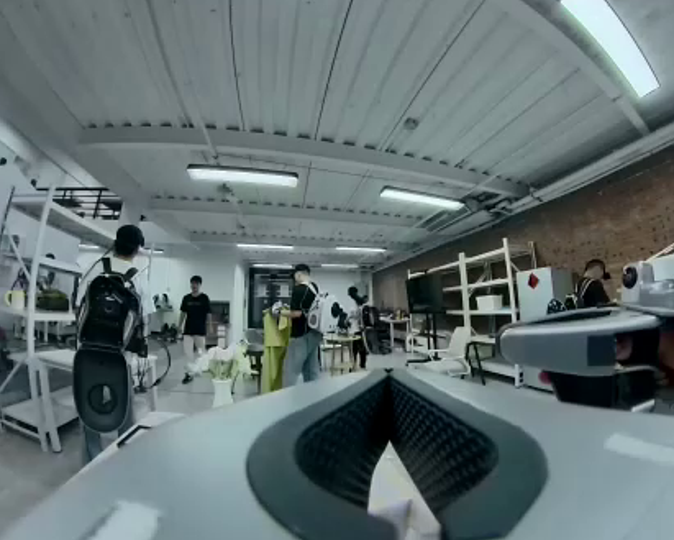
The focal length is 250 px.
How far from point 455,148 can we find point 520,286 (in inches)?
77.16

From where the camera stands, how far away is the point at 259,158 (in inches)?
107.53

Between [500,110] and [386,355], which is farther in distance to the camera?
[386,355]

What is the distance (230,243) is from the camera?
5.376 m

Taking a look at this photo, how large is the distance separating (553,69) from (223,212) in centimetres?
461.2

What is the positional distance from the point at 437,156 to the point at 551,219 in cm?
197.8

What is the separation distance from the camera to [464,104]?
172.6 cm

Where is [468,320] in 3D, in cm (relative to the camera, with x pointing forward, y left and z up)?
(361.2, -209.6, -86.8)

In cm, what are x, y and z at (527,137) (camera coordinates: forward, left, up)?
(195.2, -202.8, 145.0)

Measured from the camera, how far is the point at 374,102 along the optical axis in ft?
6.150

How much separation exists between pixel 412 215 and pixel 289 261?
2.804 meters

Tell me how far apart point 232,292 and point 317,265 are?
2086mm

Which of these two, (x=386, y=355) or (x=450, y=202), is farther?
(x=386, y=355)

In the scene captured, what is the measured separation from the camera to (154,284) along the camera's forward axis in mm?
5348

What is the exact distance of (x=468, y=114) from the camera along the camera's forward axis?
1.838 m

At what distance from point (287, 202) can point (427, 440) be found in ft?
14.103

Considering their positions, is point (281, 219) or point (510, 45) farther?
point (281, 219)

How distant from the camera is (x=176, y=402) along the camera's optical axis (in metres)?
2.768

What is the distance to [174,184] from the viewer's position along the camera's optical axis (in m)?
3.318

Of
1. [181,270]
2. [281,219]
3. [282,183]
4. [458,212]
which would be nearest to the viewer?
[282,183]

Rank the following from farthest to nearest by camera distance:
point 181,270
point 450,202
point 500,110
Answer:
point 181,270, point 450,202, point 500,110

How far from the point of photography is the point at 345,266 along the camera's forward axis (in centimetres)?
543.2

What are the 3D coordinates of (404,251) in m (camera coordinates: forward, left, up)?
(5.175, -1.443, 0.385)
